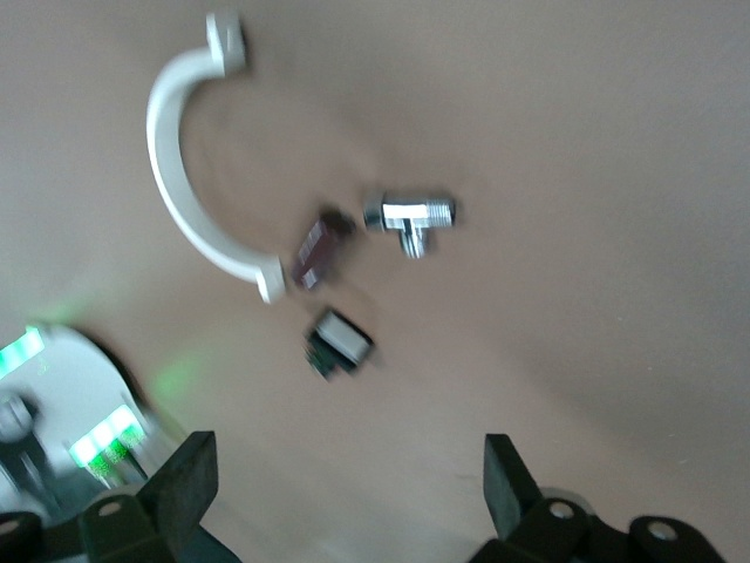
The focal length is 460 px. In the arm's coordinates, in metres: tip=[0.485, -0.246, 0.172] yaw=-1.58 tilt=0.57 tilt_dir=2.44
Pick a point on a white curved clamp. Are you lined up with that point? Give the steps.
White curved clamp: pixel (199, 65)
Spot straight below the gripper: (463, 255)
Offset right in the picture ~ -0.176 m
Offset up in the picture ~ 0.117 m
Picture right, in the arm's axes = (cos(yaw), sin(yaw)) = (cos(-1.58), sin(-1.58)) = (-0.009, -1.000)
Picture up, in the arm's axes = (-sin(yaw), cos(yaw)) = (1.000, -0.009)
Move = offset right * picture right + offset up * picture up = -0.176 * (-0.009, -1.000) + 0.117 * (1.000, -0.009) = (0.119, 0.175) m
Goal = tip + move = (0.485, -0.246) + (0.119, 0.175) = (0.604, -0.071) m
Distance to move = sqrt(0.119**2 + 0.175**2) = 0.212 m
Lined up (within 0.02 m)? 0.212 >= 0.02, so no
